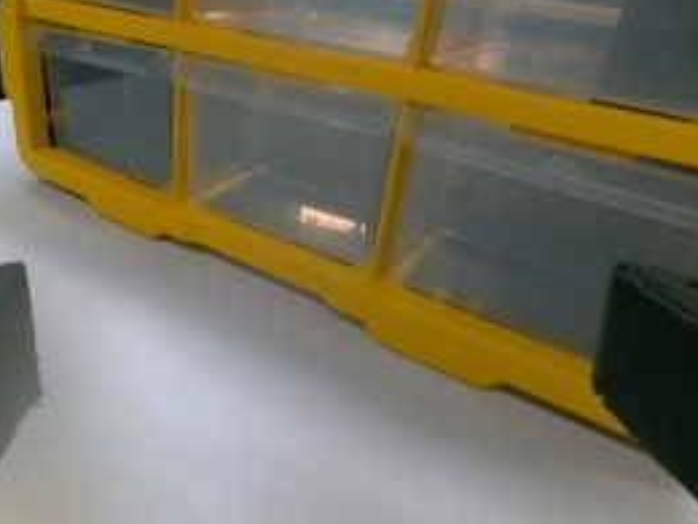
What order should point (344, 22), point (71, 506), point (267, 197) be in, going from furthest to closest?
point (267, 197) → point (344, 22) → point (71, 506)

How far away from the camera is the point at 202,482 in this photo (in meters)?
0.189

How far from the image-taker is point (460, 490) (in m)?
0.205

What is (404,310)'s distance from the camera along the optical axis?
25.5 centimetres

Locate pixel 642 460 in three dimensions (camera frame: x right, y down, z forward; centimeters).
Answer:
(10.6, 7.3, 23.3)

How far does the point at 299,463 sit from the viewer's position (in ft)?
0.666

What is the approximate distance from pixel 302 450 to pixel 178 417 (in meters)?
0.047

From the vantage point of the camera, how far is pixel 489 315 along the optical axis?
254 millimetres

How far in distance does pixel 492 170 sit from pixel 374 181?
0.055m

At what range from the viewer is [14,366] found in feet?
0.254

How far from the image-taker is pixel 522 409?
246 mm

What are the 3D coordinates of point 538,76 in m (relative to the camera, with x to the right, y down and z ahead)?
(0.065, -0.065, 0.212)

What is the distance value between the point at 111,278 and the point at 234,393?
4.03 inches

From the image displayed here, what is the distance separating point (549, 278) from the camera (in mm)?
236

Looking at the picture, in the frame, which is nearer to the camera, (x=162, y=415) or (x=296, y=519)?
(x=296, y=519)

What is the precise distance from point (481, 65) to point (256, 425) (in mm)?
155

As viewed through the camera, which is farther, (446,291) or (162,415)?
(446,291)

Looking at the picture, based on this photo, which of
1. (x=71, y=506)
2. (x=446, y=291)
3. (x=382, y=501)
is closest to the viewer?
(x=71, y=506)

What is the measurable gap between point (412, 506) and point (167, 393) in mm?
97

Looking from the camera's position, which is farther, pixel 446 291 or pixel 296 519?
pixel 446 291

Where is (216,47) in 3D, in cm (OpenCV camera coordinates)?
(-6.1, -9.9, 26.0)

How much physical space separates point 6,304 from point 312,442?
0.153 metres

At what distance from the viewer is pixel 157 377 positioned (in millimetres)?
226
